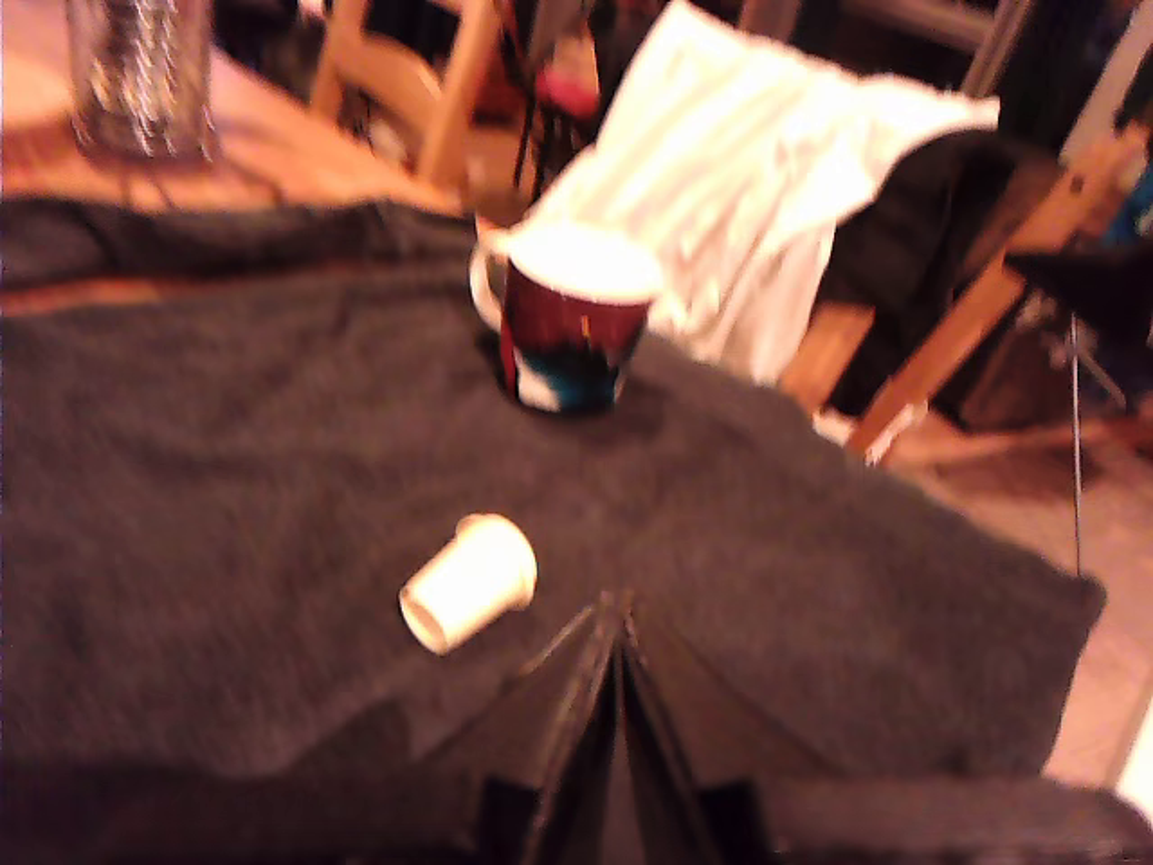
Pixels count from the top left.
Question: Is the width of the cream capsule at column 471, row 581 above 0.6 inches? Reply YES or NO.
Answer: YES

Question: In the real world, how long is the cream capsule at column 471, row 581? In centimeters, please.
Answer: 5.2 centimeters

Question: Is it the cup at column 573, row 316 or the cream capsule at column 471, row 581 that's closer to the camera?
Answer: The cream capsule

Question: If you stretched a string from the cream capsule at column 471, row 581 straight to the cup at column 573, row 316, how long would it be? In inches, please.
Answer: 6.3 inches

